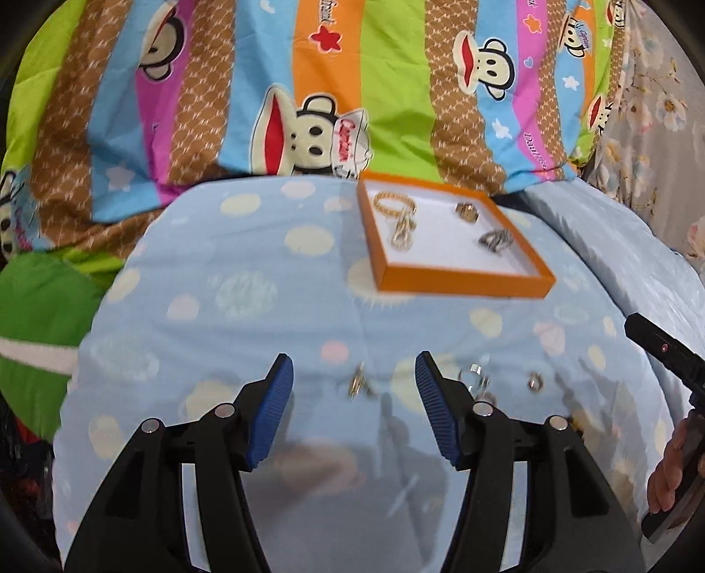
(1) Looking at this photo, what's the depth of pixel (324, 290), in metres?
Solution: 0.223m.
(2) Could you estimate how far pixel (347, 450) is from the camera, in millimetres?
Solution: 137mm.
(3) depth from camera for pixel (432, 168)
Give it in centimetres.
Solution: 47.8cm.
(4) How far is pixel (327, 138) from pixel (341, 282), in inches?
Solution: 12.1in.
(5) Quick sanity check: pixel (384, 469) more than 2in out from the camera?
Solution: Yes.
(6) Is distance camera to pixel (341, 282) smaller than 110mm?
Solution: No.
